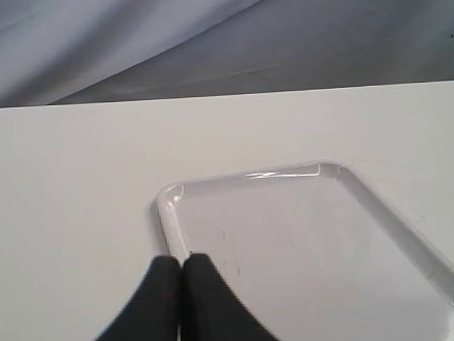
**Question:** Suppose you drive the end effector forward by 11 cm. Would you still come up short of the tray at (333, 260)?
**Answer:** Yes.

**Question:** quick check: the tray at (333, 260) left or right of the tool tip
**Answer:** Right.

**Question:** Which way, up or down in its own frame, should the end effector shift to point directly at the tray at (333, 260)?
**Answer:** Down.

